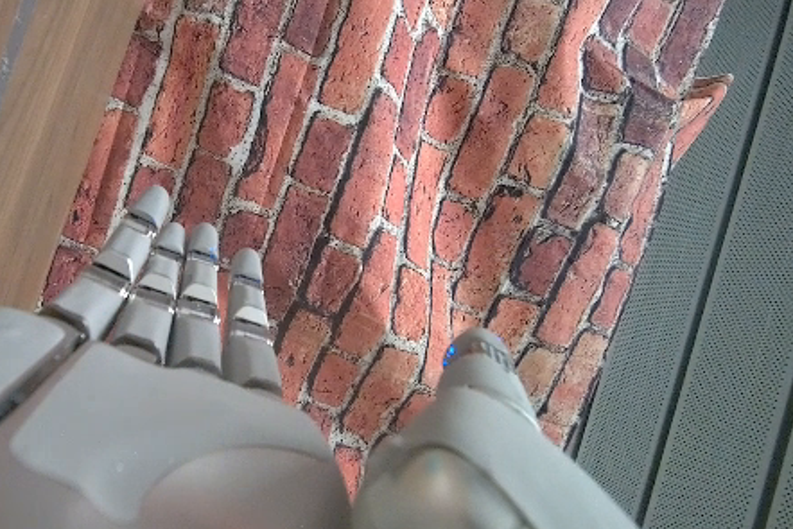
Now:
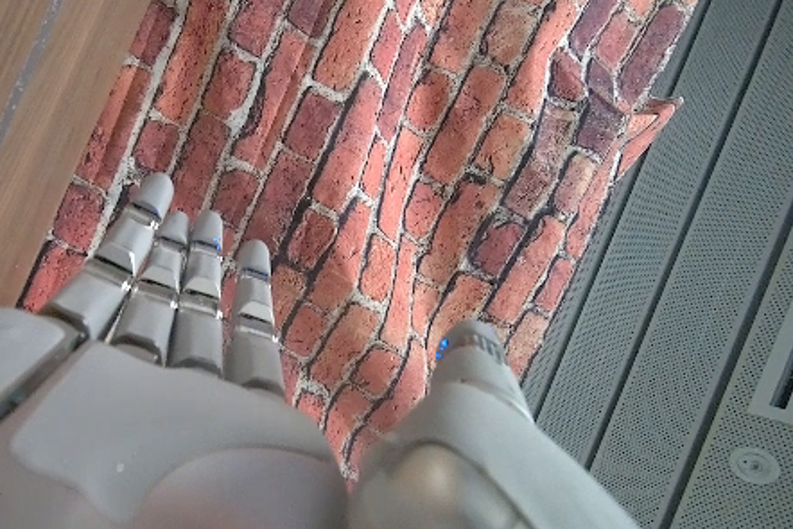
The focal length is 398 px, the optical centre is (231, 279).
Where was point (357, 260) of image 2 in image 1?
[388, 298]
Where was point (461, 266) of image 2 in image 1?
[503, 288]
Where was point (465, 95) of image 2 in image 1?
[490, 100]
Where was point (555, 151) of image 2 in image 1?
[599, 151]
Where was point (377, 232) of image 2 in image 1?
[406, 263]
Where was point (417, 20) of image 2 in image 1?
[427, 24]
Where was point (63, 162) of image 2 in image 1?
[48, 224]
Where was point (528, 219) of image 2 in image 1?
[575, 230]
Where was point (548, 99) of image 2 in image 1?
[584, 94]
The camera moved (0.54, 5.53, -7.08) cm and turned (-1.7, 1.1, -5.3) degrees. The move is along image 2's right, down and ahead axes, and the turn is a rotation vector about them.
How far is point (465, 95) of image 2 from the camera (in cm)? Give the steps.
Match in image 1: (490, 100)
Lens distortion: small, but non-square pixels can throw off triangulation
Depth ≈ 66.1 cm
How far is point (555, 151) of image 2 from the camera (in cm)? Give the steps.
Match in image 1: (599, 151)
Lens distortion: small, but non-square pixels can throw off triangulation
Depth ≈ 64.7 cm
